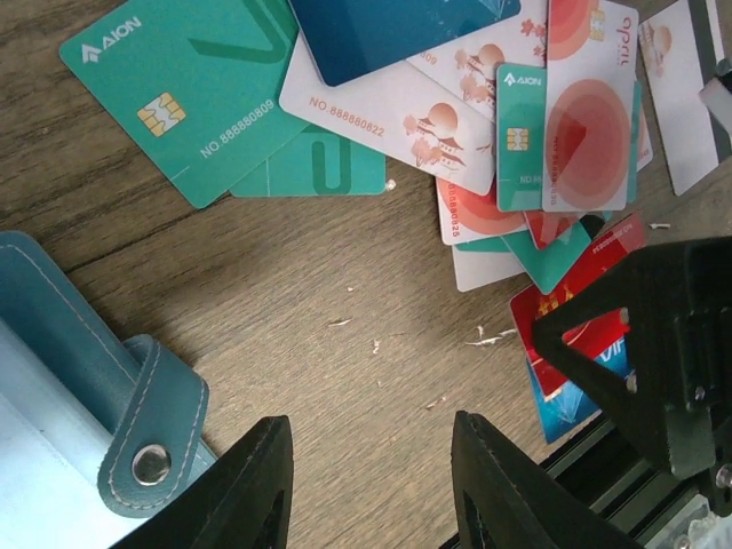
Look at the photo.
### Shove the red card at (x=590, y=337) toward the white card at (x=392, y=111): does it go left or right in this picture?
Left.

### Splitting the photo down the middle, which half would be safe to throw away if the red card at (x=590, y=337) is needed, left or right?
Left.

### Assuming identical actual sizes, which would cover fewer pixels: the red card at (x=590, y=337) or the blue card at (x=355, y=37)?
The red card.

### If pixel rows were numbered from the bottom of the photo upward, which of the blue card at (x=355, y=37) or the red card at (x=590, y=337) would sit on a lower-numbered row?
The red card.

